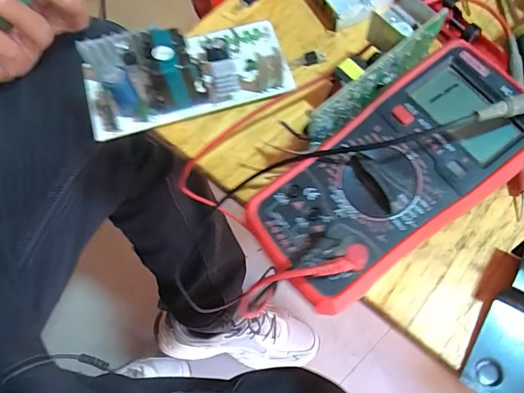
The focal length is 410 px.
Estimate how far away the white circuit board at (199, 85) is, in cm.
29.1
